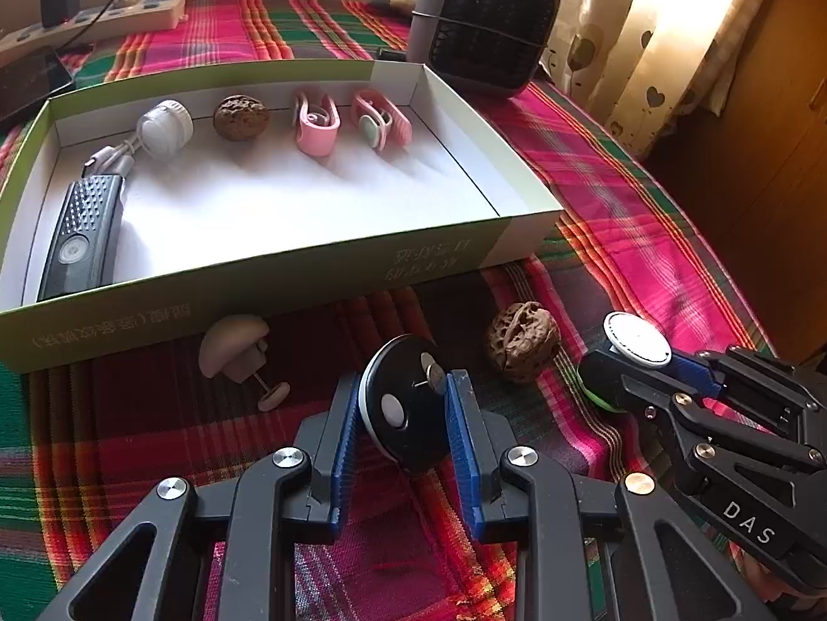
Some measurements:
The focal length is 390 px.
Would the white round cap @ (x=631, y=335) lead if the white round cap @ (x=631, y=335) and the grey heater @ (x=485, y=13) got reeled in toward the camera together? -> yes
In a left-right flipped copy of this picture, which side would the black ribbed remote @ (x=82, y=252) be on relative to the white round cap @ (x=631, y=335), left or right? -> right
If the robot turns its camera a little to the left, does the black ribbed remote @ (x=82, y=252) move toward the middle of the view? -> yes
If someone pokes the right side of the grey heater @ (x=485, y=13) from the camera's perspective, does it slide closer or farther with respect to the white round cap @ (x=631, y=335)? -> farther
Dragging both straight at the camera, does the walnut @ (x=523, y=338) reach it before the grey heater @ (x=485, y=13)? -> yes
